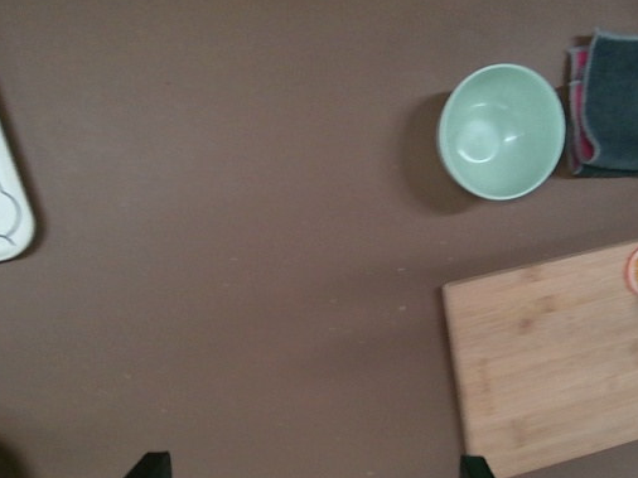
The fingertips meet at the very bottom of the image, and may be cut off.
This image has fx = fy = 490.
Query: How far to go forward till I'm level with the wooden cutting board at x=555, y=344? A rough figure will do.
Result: 0.37 meters.
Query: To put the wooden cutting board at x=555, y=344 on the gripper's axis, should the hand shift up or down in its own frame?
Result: The gripper should go down.
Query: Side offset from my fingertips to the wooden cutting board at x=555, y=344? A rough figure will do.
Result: Estimate: 0.24 meters to the right.
